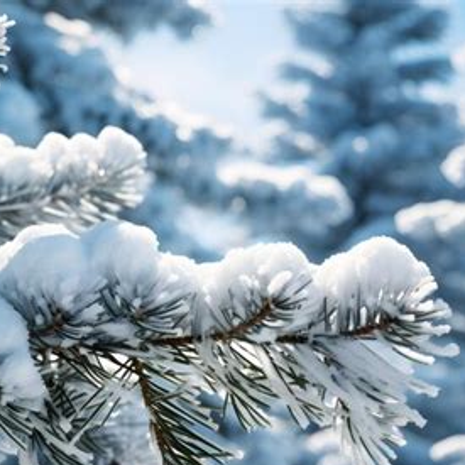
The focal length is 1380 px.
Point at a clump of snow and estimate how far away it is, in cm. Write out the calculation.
Location: (371, 273)
Edges: (317, 283), (423, 262)
Size in pixels = √((423 − 317)² + (283 − 262)²) = 108 px
True size ≈ 6.5 cm
Distance = focal length × true size / size in pixels = 1380 × 6.5 / 108 = 83.1 cm
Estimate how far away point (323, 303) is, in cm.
84.4
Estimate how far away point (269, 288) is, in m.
0.828
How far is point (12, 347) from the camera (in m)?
0.855
